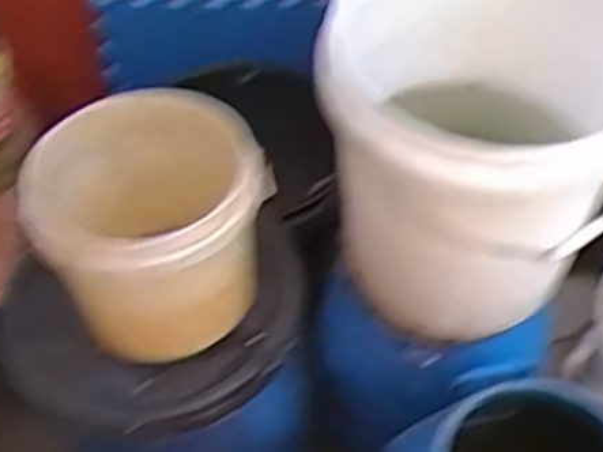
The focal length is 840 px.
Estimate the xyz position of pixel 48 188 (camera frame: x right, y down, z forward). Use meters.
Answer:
(-0.286, -0.042, 0.966)

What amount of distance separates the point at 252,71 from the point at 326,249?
33.7 centimetres

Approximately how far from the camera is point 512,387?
911mm

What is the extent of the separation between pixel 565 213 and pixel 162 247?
0.380 m

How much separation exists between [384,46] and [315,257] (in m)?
0.473

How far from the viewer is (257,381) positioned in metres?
0.925

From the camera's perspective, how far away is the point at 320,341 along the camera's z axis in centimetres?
112.5

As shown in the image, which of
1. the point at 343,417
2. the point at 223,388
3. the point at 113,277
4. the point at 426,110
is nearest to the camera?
the point at 113,277

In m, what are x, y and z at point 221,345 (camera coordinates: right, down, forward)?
(-0.091, 0.135, 0.961)

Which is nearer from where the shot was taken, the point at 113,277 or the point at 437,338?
the point at 113,277

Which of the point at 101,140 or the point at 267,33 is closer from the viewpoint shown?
the point at 101,140

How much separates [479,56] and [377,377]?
0.428 metres

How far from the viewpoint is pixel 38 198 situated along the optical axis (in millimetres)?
973

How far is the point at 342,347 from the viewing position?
111.2 centimetres

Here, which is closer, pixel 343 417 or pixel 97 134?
pixel 97 134

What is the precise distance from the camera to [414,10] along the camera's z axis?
0.893m

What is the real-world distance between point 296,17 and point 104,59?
36.8cm

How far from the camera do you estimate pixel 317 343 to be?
3.673 ft

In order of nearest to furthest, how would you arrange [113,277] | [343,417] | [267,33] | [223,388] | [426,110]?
[113,277] < [223,388] < [426,110] < [343,417] < [267,33]

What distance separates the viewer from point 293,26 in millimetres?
1370

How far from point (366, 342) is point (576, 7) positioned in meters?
0.500

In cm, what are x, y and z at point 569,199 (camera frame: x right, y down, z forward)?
(24.4, -2.4, 75.7)

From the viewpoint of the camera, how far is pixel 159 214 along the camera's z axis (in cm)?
101.2
